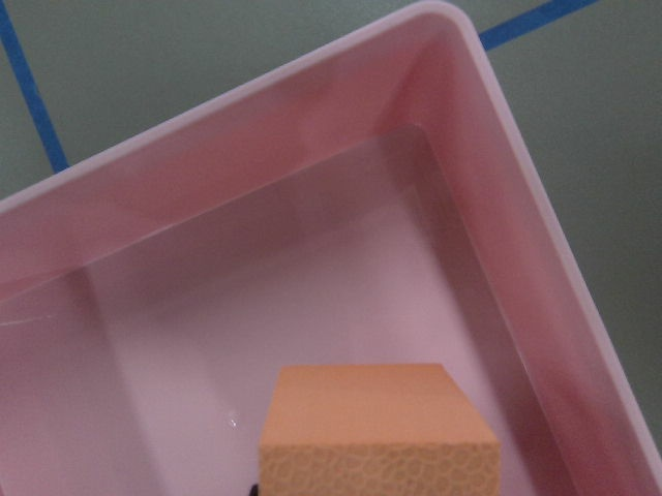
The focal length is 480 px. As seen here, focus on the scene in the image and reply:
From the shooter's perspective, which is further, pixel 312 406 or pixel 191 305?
pixel 191 305

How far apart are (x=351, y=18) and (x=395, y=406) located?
0.207 metres

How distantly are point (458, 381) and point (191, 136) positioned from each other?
174mm

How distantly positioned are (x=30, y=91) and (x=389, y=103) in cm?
21.3

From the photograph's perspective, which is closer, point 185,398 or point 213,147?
point 213,147

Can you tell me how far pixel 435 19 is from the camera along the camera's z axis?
146mm

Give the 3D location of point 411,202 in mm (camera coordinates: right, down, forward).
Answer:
(41, -23, 246)

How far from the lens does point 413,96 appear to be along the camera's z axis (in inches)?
8.26

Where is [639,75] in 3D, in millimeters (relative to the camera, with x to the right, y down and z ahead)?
(153, -84, 235)

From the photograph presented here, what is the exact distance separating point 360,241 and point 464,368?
84mm

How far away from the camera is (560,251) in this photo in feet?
0.483

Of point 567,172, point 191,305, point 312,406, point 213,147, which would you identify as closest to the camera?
point 312,406

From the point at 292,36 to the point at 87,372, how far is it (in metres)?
0.219

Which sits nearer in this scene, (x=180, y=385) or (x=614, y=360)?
(x=614, y=360)

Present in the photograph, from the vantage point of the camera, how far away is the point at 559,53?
240 mm

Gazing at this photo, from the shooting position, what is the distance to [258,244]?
257mm

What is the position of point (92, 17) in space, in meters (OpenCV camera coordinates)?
(-0.136, -0.131, 0.272)

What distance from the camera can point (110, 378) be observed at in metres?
0.268

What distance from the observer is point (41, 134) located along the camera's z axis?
0.905 feet

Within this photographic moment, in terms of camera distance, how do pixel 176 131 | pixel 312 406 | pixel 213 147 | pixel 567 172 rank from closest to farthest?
1. pixel 312 406
2. pixel 176 131
3. pixel 213 147
4. pixel 567 172

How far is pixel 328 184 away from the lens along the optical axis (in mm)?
252

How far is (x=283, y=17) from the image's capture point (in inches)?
10.14

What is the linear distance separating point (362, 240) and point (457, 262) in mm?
50
